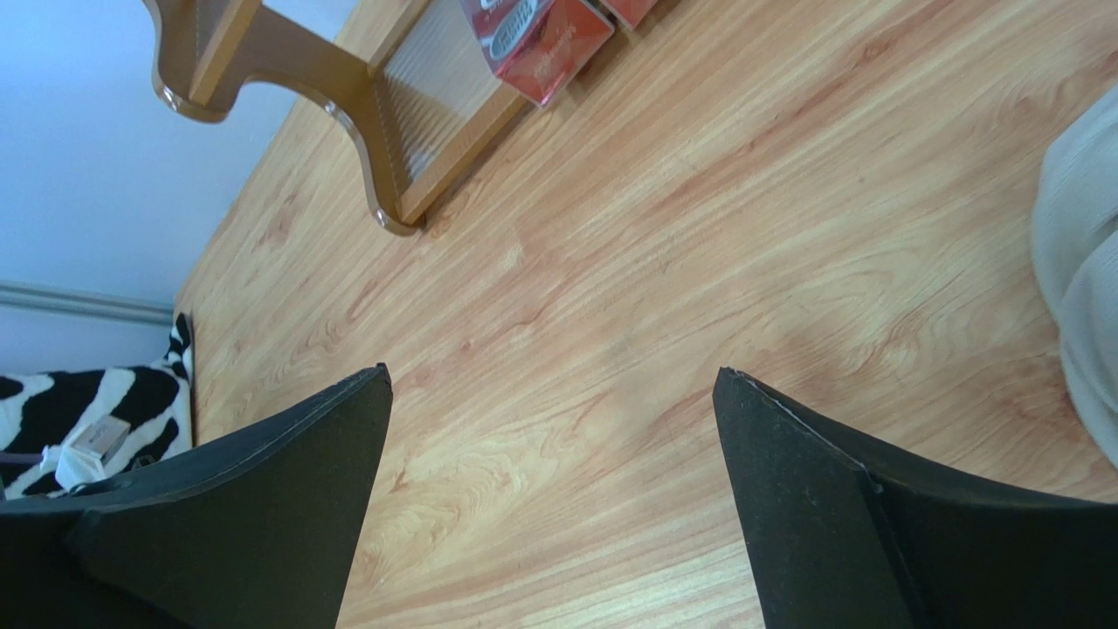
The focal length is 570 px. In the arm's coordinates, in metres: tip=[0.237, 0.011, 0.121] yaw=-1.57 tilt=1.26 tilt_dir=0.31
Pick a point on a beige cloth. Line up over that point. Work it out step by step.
Beige cloth: at (1077, 202)
Where the gripper would land: (742, 405)
Offset right in the picture ~ 0.111 m
Offset up in the picture ~ 0.045 m
Picture right, in the arm's axes = (cos(yaw), sin(yaw)) = (cos(-1.57), sin(-1.57)) = (0.001, -1.000)
Picture up, in the arm's axes = (-sin(yaw), cos(yaw)) = (1.000, 0.001)
Move = offset right * picture right + offset up * picture up = 0.111 * (0.001, -1.000) + 0.045 * (1.000, 0.001) = (0.045, -0.111) m
New position = tip + move = (0.237, 0.011) + (0.045, -0.111) = (0.282, -0.100) m
Distance to move = sqrt(0.045**2 + (-0.111)**2) = 0.120 m
Lined up before moving (within 0.02 m)? 0.120 >= 0.02, so no
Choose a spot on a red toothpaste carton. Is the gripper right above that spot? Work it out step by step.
Red toothpaste carton: at (541, 36)
Where the gripper would land: (742, 405)
Offset right in the picture ~ -0.061 m
Offset up in the picture ~ 0.180 m
Picture right, in the arm's axes = (cos(yaw), sin(yaw)) = (cos(-1.57), sin(-1.57)) = (0.001, -1.000)
Picture up, in the arm's axes = (-sin(yaw), cos(yaw)) = (1.000, 0.001)
Move = offset right * picture right + offset up * picture up = -0.061 * (0.001, -1.000) + 0.180 * (1.000, 0.001) = (0.180, 0.061) m
New position = tip + move = (0.237, 0.011) + (0.180, 0.061) = (0.417, 0.072) m
Distance to move = sqrt(0.180**2 + 0.061**2) = 0.190 m
Lined up (within 0.02 m)? 0.190 >= 0.02, so no
